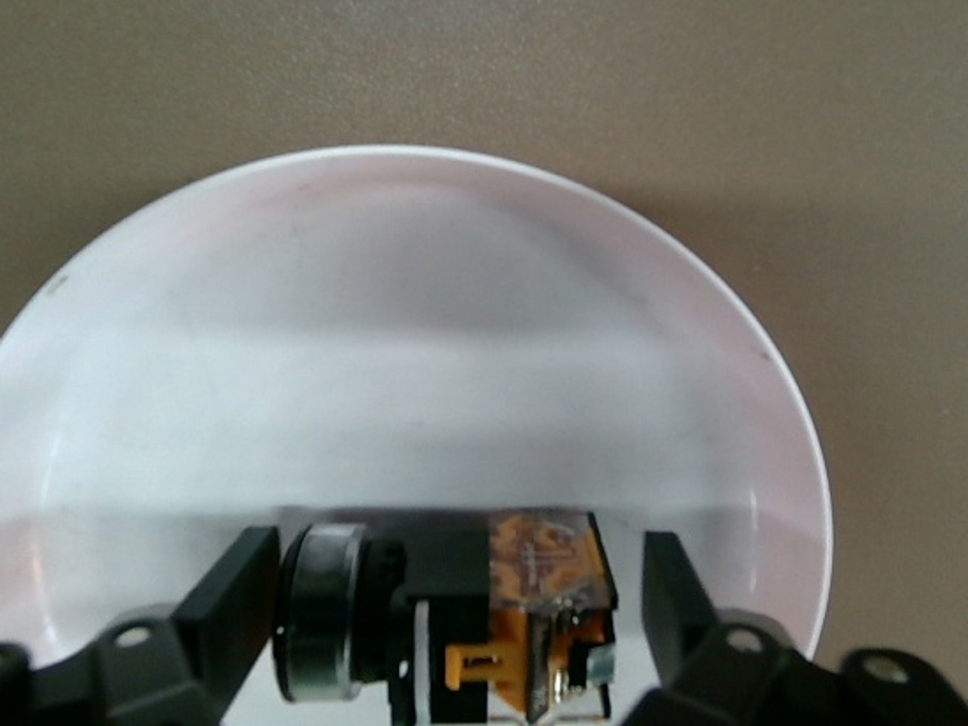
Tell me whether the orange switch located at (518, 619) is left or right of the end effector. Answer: Right
